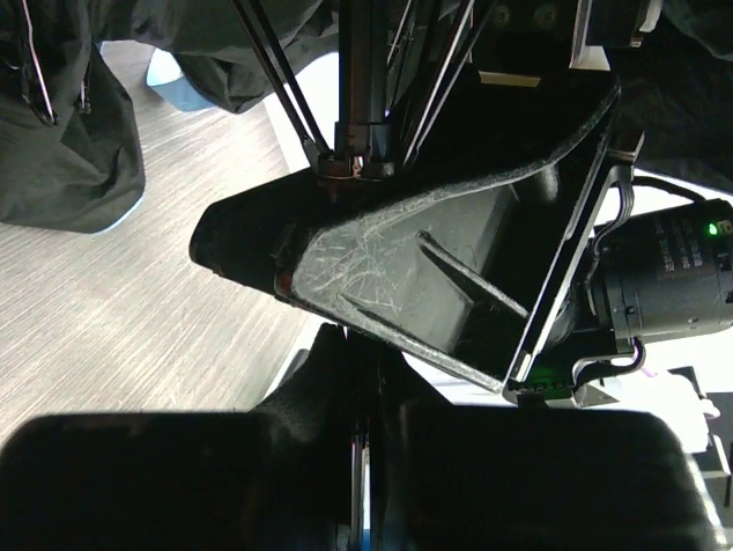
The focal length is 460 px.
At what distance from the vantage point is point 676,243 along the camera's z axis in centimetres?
18.7

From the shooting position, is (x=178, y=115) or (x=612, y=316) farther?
(x=178, y=115)

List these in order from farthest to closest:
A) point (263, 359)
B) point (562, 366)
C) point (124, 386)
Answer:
point (263, 359) > point (124, 386) > point (562, 366)

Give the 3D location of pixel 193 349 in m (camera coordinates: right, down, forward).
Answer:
(-0.163, 0.069, 0.427)

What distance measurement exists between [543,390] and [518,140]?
6.35 inches

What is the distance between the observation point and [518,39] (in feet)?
0.582

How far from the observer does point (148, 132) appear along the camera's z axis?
40.8 centimetres

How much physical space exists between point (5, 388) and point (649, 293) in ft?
1.171

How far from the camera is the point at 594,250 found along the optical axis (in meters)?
0.199

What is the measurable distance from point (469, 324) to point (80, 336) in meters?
0.307

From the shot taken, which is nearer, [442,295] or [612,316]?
[442,295]

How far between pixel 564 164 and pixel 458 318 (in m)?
0.058

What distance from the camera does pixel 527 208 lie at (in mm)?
137

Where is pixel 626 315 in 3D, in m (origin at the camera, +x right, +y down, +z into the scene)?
(0.114, 0.018, 0.197)

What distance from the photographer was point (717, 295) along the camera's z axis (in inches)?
7.14

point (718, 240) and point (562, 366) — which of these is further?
point (562, 366)

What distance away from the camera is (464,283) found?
0.119 m

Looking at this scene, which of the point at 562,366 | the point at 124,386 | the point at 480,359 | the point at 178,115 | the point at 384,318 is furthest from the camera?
the point at 178,115

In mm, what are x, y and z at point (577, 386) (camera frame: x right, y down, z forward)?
(114, 60, 244)

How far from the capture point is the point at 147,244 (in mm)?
392

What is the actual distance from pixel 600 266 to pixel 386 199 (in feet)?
0.481

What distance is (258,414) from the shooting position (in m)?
0.034

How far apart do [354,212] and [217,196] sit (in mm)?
439
